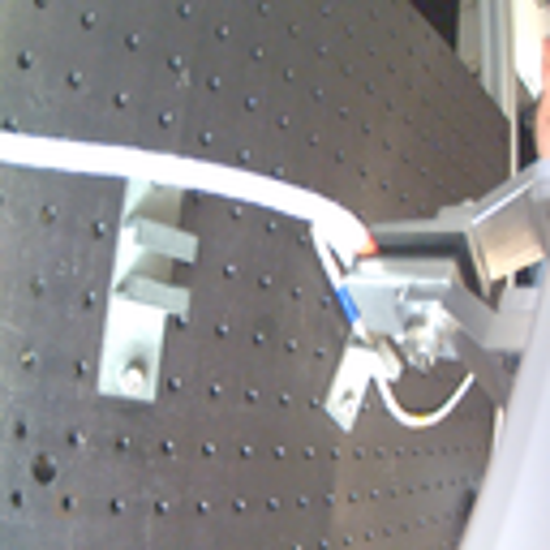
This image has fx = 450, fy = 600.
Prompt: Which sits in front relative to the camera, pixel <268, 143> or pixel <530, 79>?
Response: pixel <268, 143>

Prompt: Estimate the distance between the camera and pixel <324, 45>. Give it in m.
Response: 0.291

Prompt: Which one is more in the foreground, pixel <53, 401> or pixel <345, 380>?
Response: pixel <53, 401>

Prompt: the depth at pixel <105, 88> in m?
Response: 0.201

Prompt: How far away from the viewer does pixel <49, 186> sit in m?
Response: 0.185

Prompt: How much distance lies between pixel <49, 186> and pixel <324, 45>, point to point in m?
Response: 0.193

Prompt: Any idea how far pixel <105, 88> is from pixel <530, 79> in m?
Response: 0.666

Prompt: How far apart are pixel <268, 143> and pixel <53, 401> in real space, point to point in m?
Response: 0.159

